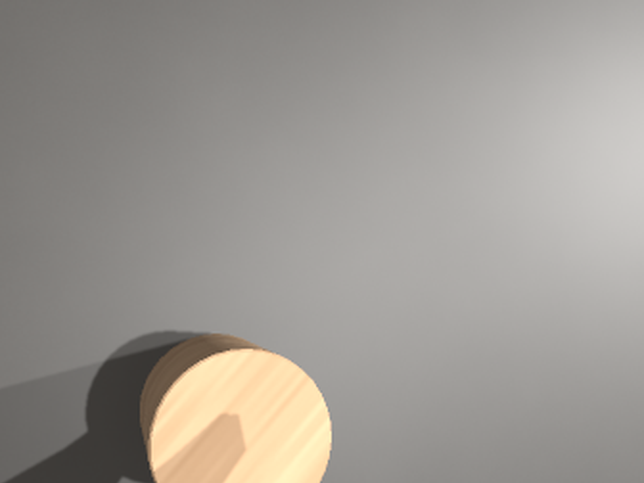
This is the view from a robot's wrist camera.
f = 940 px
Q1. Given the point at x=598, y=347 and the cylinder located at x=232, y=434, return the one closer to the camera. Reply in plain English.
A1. The cylinder located at x=232, y=434 is closest.

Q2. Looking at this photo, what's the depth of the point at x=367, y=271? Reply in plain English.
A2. Maybe 25.4 centimetres.

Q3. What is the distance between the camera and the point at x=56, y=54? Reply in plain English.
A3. 23.8 centimetres or so.

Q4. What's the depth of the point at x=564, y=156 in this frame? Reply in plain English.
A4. It's roughly 26.8 centimetres from the lens.

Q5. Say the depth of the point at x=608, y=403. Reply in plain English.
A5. 26.8 centimetres.

